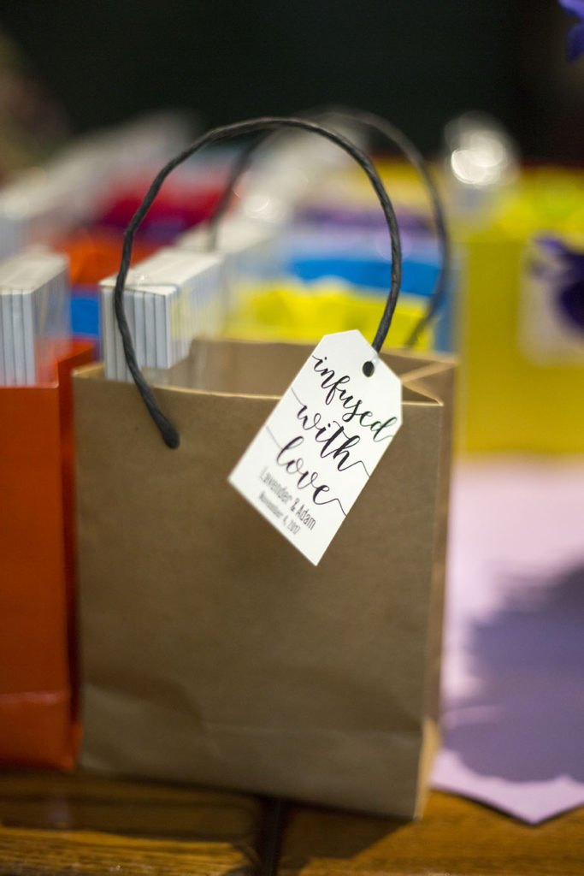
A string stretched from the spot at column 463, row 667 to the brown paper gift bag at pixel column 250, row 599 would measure 12.0 cm.
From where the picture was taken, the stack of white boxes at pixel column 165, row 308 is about 44.3 cm away.
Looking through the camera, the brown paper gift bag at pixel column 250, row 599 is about 45.0 cm away.
